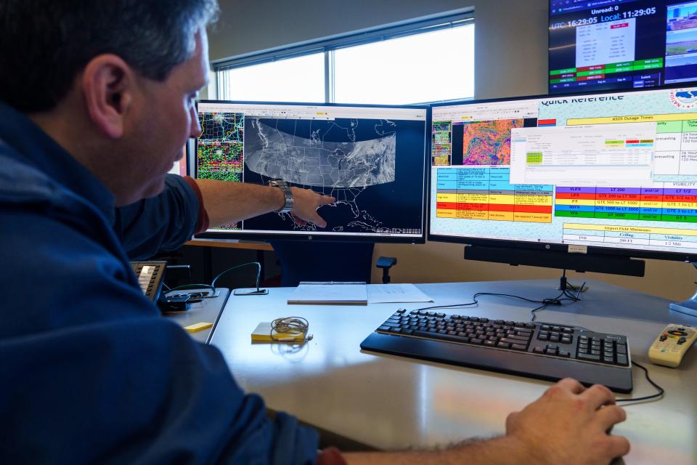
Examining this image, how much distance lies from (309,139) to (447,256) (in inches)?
66.2

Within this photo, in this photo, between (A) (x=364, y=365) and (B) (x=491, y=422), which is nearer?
(B) (x=491, y=422)

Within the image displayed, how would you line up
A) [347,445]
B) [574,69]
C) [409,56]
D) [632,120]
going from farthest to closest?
[409,56] > [574,69] > [632,120] > [347,445]

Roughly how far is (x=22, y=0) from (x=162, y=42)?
14cm

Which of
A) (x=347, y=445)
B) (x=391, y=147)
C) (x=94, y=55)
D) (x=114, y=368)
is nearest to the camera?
(x=114, y=368)

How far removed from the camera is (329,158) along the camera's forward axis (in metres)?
1.36

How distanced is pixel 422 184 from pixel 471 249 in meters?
0.24

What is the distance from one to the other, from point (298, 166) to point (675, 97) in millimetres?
956

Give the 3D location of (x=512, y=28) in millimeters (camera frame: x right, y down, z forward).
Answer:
(902, -1117, 2480)

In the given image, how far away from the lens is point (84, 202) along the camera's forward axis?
0.43 meters

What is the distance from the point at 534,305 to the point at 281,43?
2.94 meters

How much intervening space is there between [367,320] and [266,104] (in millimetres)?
708

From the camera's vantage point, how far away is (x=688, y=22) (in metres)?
2.03

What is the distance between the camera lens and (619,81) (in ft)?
7.27

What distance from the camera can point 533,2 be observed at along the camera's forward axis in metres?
2.41

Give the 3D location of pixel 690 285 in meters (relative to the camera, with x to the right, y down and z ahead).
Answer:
(1.61, 0.25, 2.12)

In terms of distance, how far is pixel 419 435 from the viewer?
1.96 ft

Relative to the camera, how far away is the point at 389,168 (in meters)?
1.34

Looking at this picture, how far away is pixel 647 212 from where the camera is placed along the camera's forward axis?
1064 mm

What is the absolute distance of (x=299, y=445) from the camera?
47 centimetres

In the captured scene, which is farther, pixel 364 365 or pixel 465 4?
pixel 465 4

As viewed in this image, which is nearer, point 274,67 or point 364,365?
point 364,365

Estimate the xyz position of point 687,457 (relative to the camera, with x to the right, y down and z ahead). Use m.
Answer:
(0.40, 0.27, 0.54)
